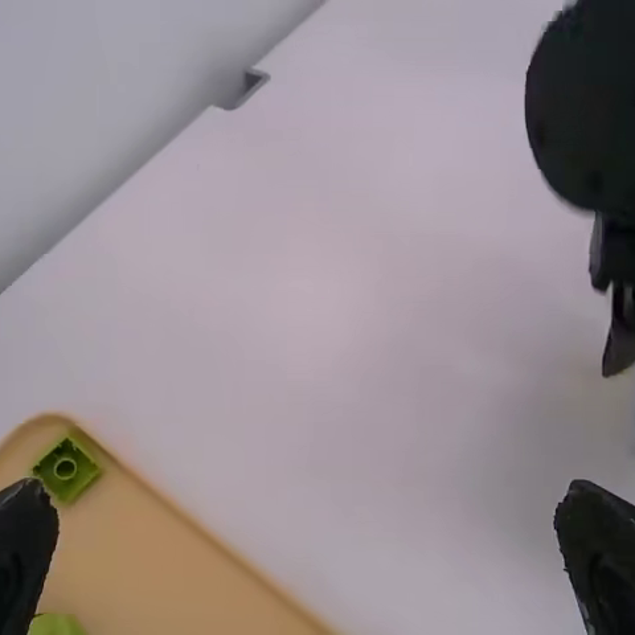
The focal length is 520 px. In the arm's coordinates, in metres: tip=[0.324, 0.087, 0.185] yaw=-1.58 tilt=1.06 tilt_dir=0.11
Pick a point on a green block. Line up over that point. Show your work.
Green block: at (65, 470)
Going straight down, the gripper lands at: (391, 609)
Error right in the picture ≈ -0.200 m
Error up in the picture ≈ 0.082 m
Picture right, in the arm's axes = (cos(yaw), sin(yaw)) = (cos(-1.58), sin(-1.58)) = (-0.009, -1.000)
Picture up, in the arm's axes = (-sin(yaw), cos(yaw)) = (1.000, -0.009)
Move = error right · picture right + error up · picture up = -0.200 · (-0.009, -1.000) + 0.082 · (1.000, -0.009) = (0.084, 0.199) m
New position = tip + move = (0.324, 0.087) + (0.084, 0.199) = (0.408, 0.286) m
Distance to move = √(0.084² + 0.199²) = 0.216 m
Lined up already (within 0.02 m)? 0.216 ≥ 0.02, so no
